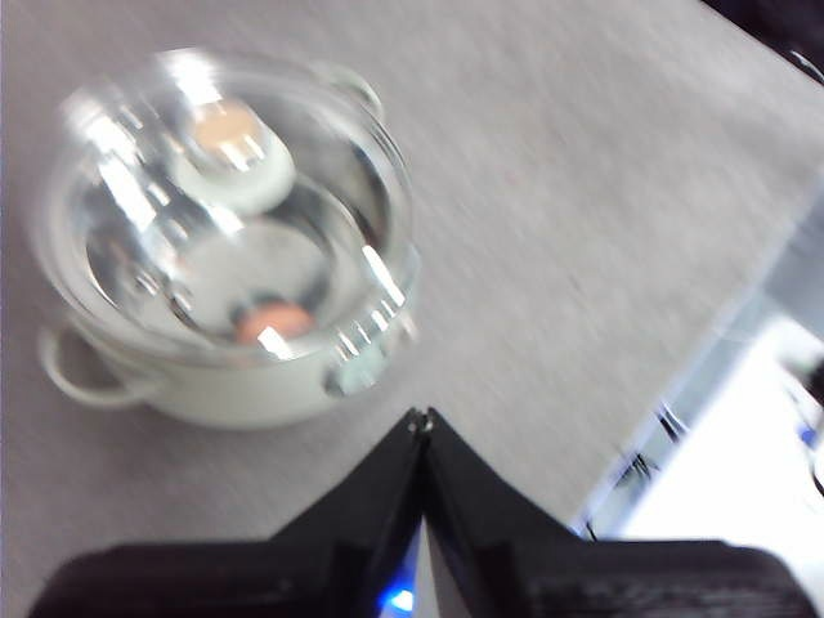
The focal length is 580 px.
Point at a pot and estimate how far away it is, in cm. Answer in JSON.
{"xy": [232, 388], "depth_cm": 36.4}
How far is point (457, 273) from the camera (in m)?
0.562
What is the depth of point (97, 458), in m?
0.436
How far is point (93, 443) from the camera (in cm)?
44.1
